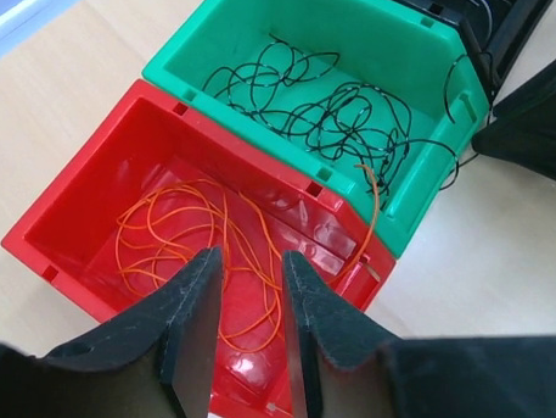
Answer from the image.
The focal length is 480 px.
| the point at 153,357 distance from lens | 6.9 centimetres |
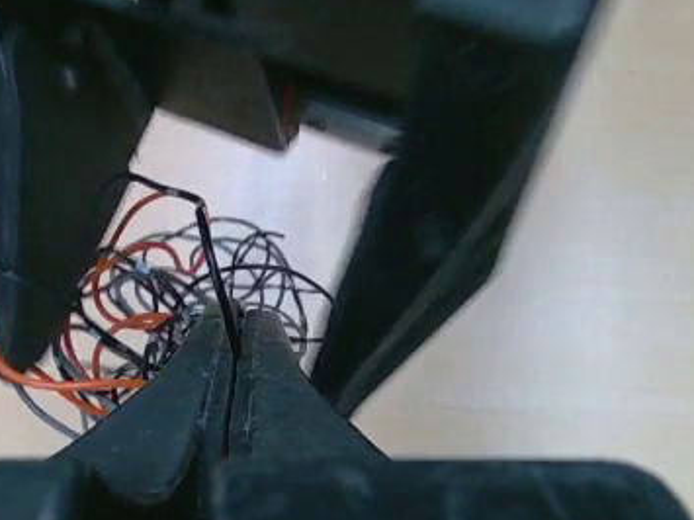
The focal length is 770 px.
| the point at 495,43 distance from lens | 9.8 centimetres |
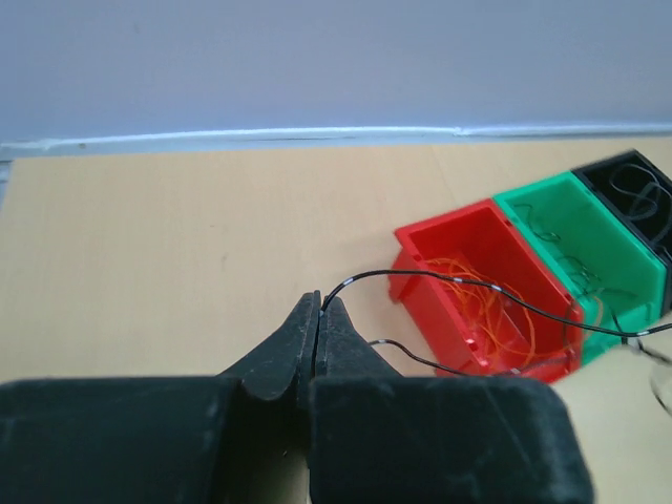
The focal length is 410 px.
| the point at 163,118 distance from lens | 48.8 centimetres |
